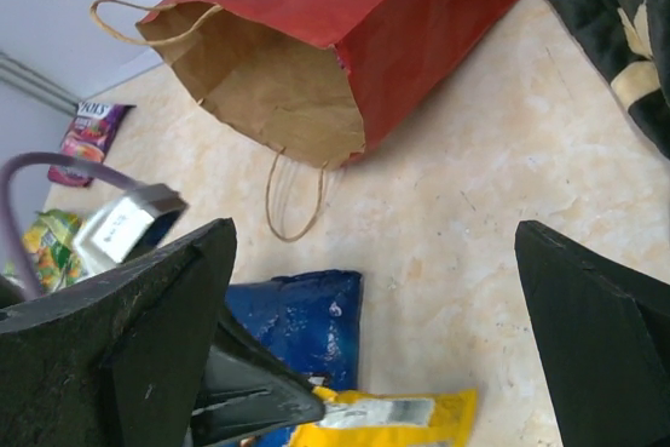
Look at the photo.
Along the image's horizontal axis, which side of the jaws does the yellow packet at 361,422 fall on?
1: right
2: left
2
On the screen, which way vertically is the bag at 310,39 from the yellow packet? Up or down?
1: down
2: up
2
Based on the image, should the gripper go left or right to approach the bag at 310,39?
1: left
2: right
1
